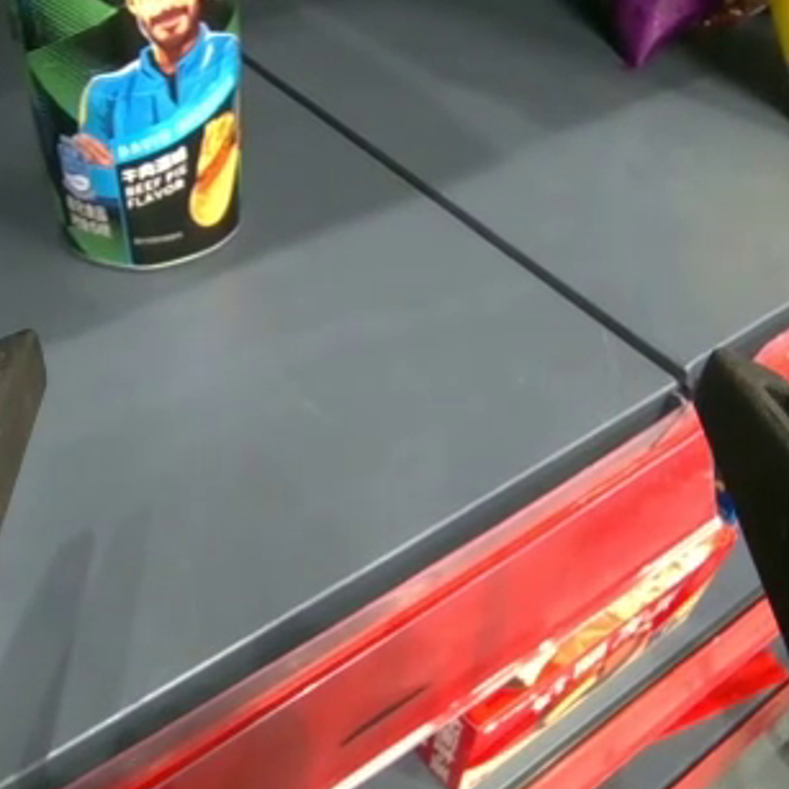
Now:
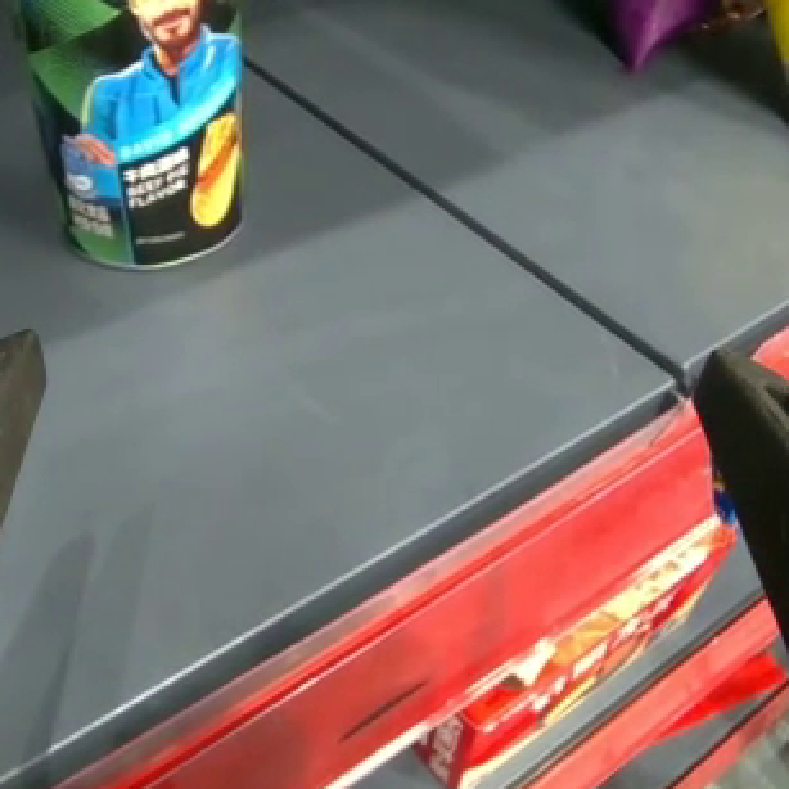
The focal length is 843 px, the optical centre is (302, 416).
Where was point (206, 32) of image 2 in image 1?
[205, 30]
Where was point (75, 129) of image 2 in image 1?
[73, 129]
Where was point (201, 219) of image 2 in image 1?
[200, 219]
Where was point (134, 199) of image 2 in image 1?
[133, 199]
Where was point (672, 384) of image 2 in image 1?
[674, 385]
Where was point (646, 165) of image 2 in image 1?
[648, 164]
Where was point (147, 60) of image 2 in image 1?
[145, 59]
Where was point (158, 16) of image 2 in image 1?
[155, 14]
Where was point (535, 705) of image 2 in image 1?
[536, 705]
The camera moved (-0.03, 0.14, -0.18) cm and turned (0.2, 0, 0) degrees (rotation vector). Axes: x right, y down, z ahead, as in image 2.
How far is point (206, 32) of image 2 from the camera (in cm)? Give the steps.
Match in image 1: (205, 30)
Lens distortion: small
Corrected for the turn = (205, 30) rotated by (-0.2, 0, 0) degrees = (205, 34)
Shift in y = 34 - 32 = 2 px, too small to triangulate
Estimated depth ≈ 23.6 cm
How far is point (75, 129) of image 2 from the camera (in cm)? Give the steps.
Match in image 1: (73, 129)
Lens distortion: small
Corrected for the turn = (73, 129) rotated by (-0.2, 0, 0) degrees = (73, 132)
Shift in y = 132 - 129 = 3 px, too small to triangulate
Estimated depth ≈ 24.8 cm
